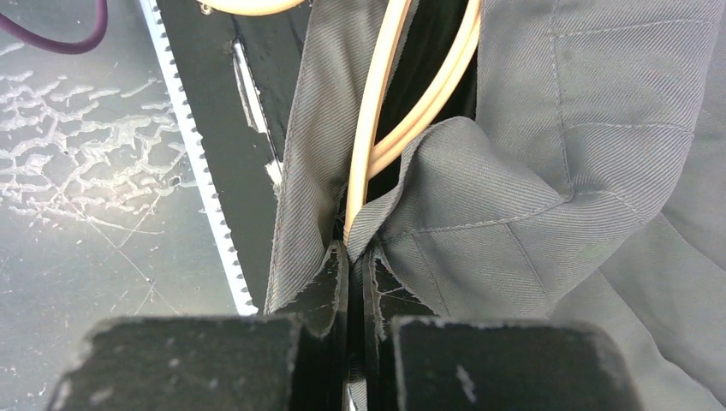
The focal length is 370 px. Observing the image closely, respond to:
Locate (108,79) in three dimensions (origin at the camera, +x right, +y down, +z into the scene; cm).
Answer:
(-20.2, -10.2, 29.3)

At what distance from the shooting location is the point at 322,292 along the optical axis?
0.092m

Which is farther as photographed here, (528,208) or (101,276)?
(101,276)

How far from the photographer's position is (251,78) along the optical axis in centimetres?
27.8

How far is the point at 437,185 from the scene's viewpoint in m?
0.136

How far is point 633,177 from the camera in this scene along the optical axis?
124 millimetres

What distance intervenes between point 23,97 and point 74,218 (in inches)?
4.30

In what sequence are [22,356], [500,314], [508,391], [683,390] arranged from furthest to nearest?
[22,356] → [683,390] → [500,314] → [508,391]

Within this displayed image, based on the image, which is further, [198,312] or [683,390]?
[198,312]

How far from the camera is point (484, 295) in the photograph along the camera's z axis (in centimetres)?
14.4

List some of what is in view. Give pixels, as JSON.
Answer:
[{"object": "pale wooden hanger", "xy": [372, 118]}]

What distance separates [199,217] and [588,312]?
0.923 ft

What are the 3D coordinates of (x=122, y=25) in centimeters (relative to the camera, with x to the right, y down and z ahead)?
(-18.8, -14.3, 28.9)

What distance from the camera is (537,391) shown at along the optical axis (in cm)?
3.0

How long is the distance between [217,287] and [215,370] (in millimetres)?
282

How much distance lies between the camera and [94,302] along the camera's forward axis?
0.304m

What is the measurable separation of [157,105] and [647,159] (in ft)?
1.021

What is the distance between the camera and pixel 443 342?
3.3 centimetres
